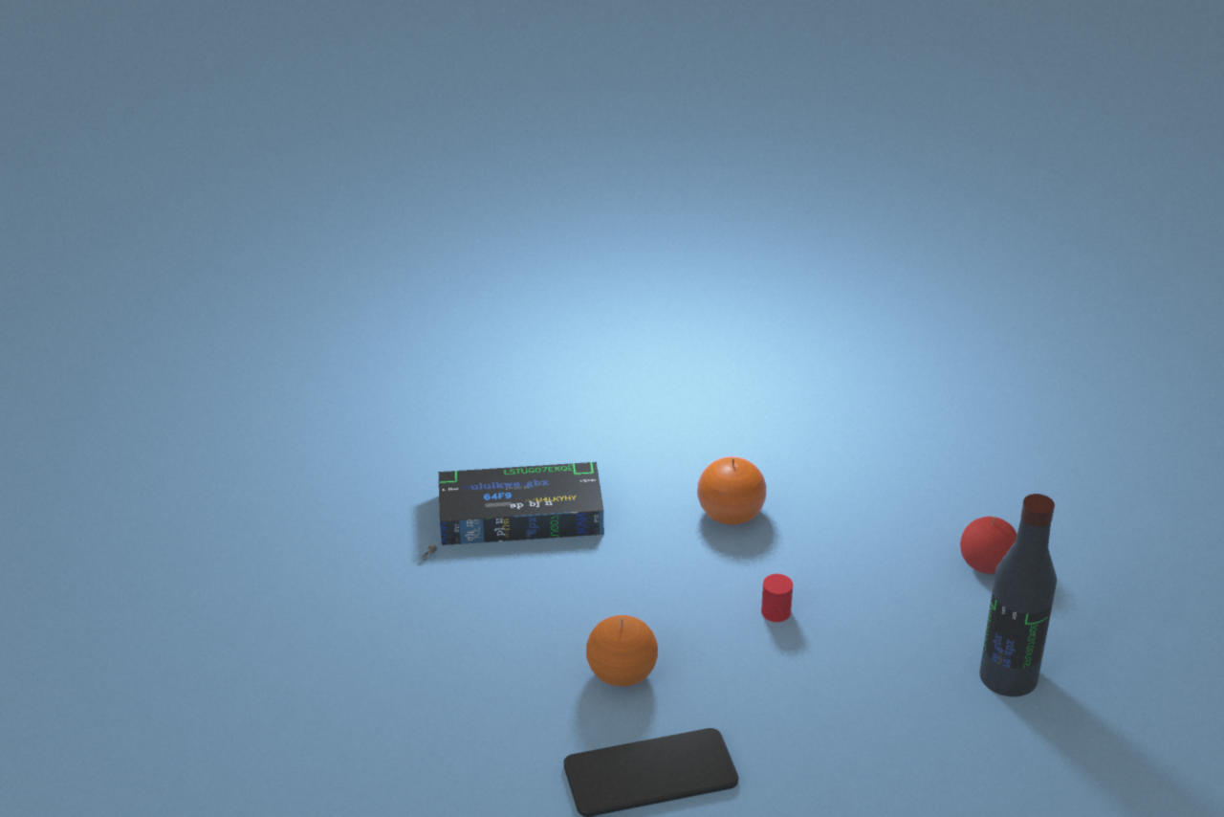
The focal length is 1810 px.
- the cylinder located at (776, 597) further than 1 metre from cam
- yep
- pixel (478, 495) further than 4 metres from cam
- nope
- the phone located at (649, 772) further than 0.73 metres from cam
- yep
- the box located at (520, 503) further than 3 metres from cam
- nope
